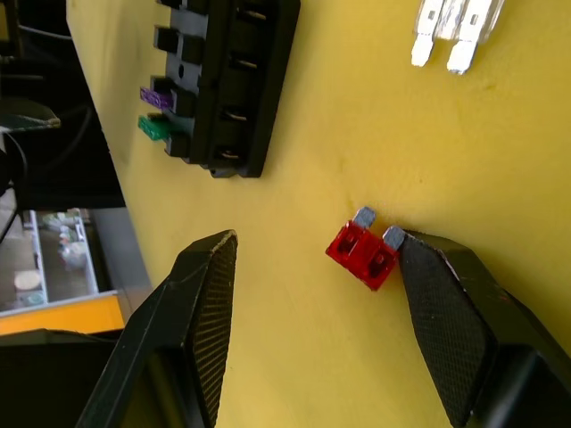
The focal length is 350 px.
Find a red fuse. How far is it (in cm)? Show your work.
Location: (369, 256)
Opposite edges: (343, 228), (394, 265)
Span in pixels = sqrt((394 - 343)^2 + (265 - 228)^2) = 63 px
True span: about 1.7 cm
Depth = focal length * true span / span in pixels = 350 * 1.7 / 63 = 9.4 cm
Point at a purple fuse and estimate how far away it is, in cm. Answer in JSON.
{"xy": [161, 102], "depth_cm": 12.4}
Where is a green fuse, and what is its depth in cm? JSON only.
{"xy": [157, 128], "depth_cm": 13.2}
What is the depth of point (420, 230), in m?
0.089
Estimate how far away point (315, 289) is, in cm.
12.2
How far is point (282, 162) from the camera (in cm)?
13.2
